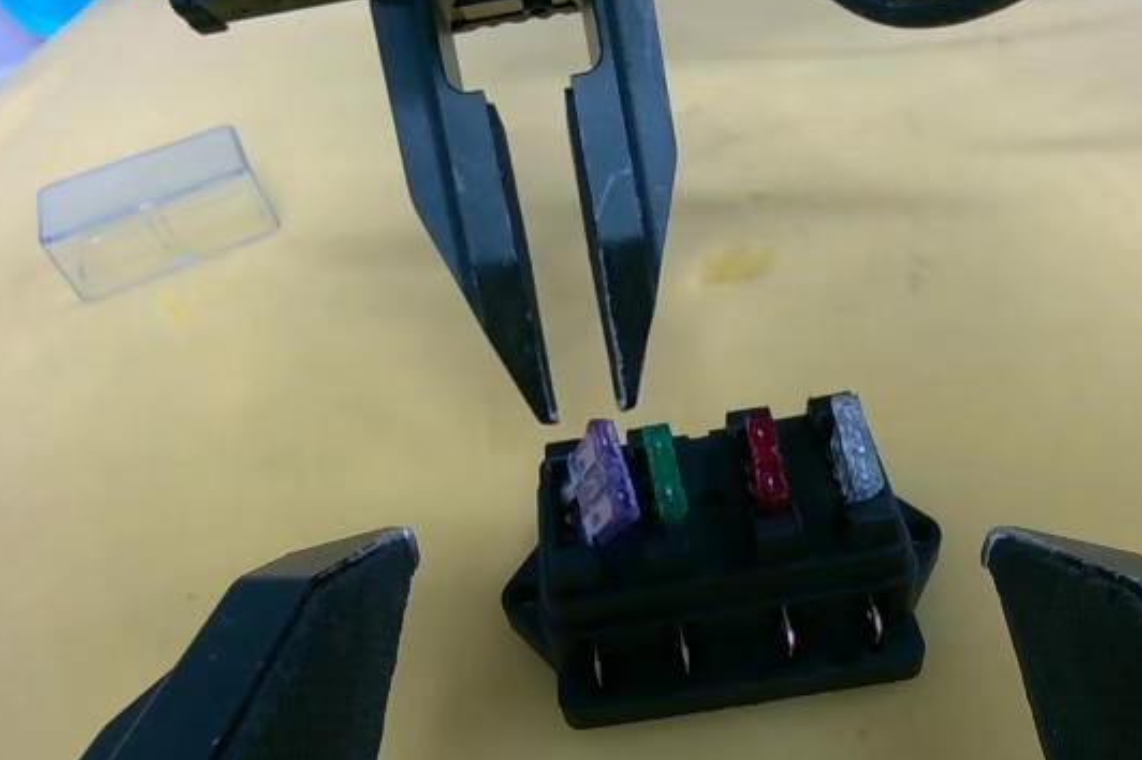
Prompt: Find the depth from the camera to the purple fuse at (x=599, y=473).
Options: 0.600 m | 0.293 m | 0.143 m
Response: 0.143 m

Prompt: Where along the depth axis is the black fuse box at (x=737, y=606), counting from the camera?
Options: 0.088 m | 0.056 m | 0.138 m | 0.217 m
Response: 0.138 m

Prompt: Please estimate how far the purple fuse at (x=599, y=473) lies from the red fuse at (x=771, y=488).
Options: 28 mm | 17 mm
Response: 28 mm

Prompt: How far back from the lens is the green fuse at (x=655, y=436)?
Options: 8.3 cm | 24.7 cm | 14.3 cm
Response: 14.3 cm

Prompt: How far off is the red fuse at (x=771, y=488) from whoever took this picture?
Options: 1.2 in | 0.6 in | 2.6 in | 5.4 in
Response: 5.4 in

